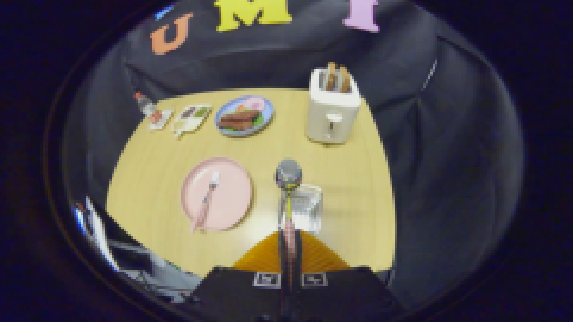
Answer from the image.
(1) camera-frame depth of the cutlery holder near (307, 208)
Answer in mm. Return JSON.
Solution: {"answer_mm": 323}
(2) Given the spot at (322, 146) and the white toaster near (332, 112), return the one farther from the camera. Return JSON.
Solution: {"answer": "spot at (322, 146)"}
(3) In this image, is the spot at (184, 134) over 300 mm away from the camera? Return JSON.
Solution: {"answer": true}
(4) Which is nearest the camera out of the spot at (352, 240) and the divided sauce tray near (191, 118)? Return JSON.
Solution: {"answer": "spot at (352, 240)"}
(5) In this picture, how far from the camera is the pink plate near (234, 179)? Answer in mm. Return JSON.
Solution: {"answer_mm": 381}
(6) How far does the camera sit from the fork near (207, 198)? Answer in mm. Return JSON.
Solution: {"answer_mm": 352}
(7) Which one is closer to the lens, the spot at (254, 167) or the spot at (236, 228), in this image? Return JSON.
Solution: {"answer": "spot at (236, 228)"}
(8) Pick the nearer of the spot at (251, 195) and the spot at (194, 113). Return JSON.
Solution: {"answer": "spot at (251, 195)"}
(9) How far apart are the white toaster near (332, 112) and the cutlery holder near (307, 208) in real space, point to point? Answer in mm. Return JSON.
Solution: {"answer_mm": 253}
